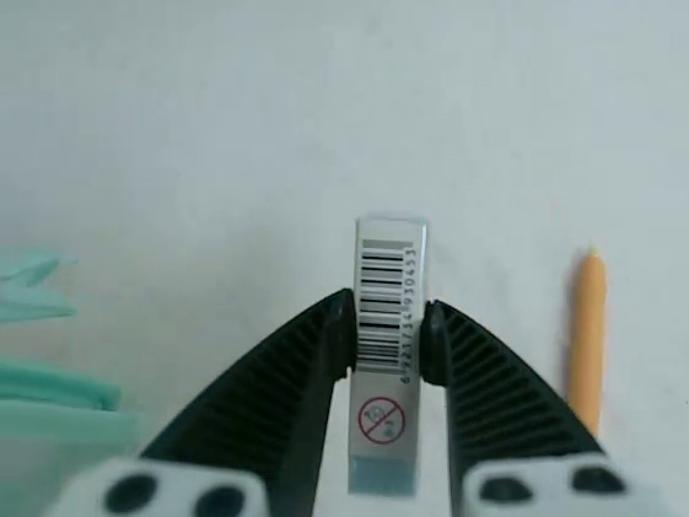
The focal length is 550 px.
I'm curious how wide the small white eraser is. 1.5 centimeters
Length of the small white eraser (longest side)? 6.8 centimeters
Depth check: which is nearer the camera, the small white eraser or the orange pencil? The small white eraser
